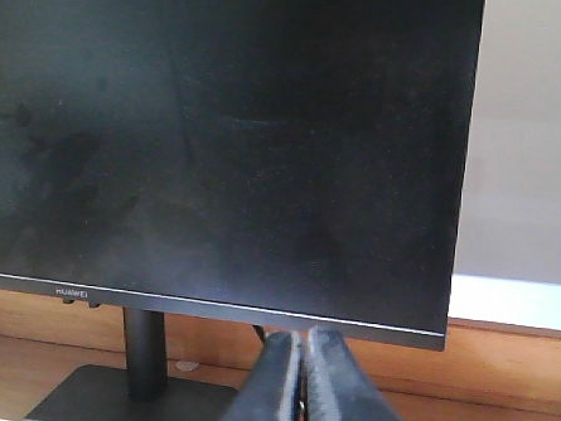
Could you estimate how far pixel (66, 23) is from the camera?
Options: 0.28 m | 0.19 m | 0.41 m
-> 0.41 m
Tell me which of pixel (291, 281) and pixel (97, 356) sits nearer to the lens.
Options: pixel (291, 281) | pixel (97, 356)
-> pixel (291, 281)
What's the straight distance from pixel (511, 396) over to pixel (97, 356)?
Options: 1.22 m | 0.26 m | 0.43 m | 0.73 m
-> 0.43 m
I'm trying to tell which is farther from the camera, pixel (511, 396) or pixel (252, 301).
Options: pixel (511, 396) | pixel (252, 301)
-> pixel (511, 396)
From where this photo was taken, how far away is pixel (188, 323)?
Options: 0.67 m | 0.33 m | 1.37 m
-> 0.67 m
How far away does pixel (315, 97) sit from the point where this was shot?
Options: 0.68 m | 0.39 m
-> 0.39 m
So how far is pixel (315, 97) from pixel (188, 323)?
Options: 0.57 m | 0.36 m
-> 0.36 m
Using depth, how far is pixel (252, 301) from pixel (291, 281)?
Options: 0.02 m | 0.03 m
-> 0.03 m
